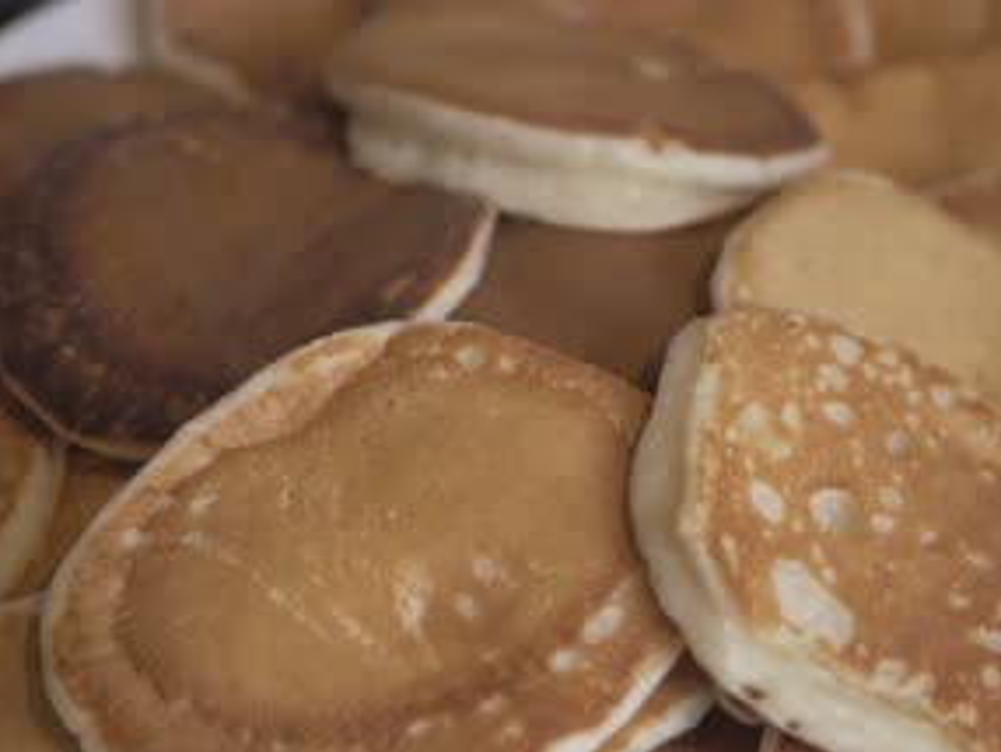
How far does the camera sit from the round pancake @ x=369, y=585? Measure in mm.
Roughly 359 mm
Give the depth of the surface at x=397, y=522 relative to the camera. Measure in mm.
Roughly 365 mm
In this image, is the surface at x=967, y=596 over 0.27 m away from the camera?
Yes
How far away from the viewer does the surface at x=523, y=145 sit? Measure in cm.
Roughly 41.4 cm
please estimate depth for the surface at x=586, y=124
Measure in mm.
Roughly 414 mm
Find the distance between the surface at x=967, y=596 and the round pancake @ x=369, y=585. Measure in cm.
Roughly 8.7 cm
